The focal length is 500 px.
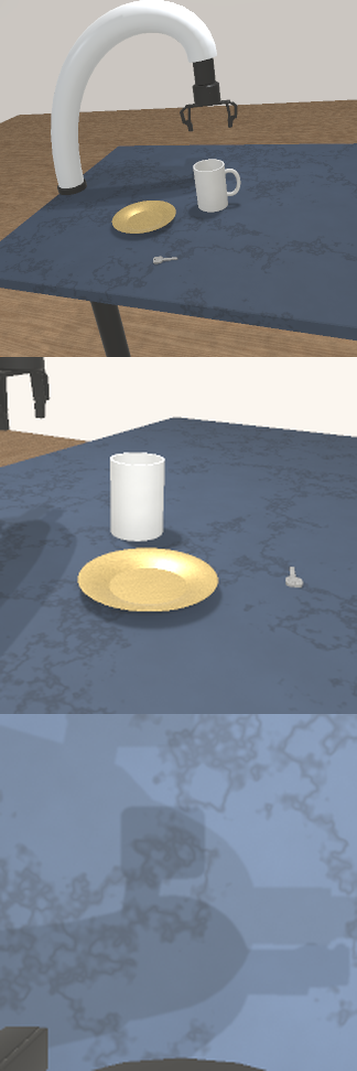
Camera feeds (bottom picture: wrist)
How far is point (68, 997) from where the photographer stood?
0.31m

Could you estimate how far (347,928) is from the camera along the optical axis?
10.90 inches

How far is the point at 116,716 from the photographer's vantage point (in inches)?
11.05

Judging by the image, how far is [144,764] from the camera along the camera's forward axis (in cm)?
28.2
